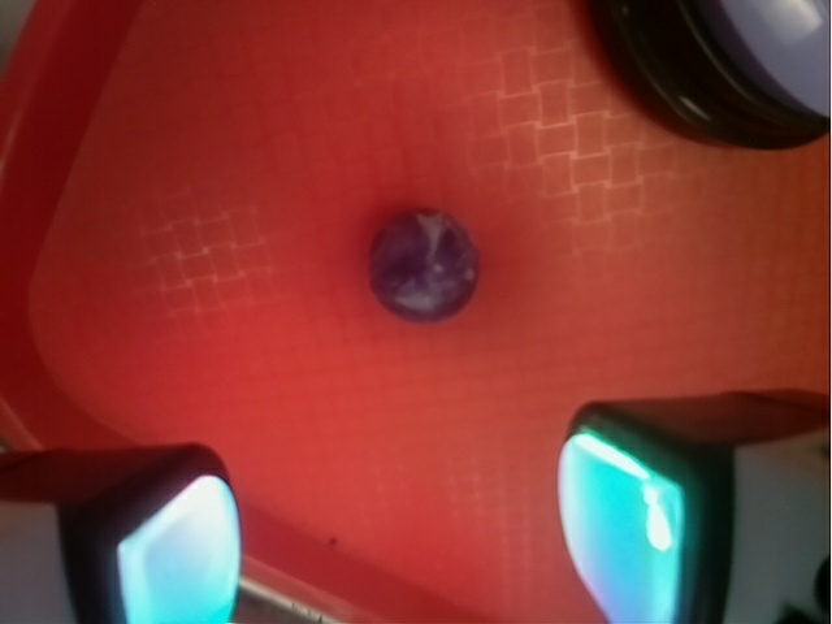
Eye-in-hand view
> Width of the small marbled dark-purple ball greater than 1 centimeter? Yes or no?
yes
